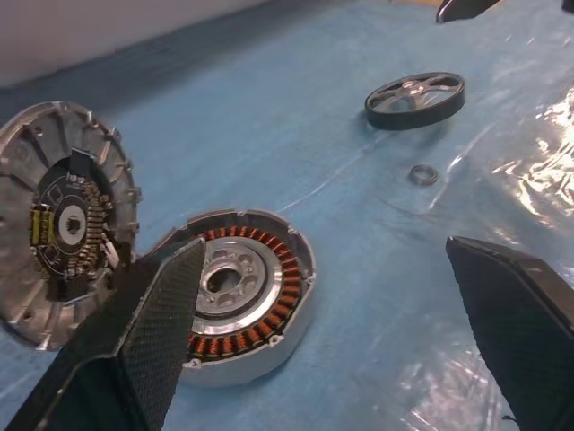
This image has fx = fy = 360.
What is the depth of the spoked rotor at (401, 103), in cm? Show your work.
Actual size: about 8.3 cm
Endpoints: (366, 111), (464, 91)
Apparent size = sqrt((464 - 366)^2 + (111 - 91)^2) = 100 px
Depth = focal length * actual size / apparent size = 360 * 8.3 / 100 = 29.9 cm
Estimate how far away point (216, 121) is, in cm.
35.8
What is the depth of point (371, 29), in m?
0.517
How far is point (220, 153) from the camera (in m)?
0.316
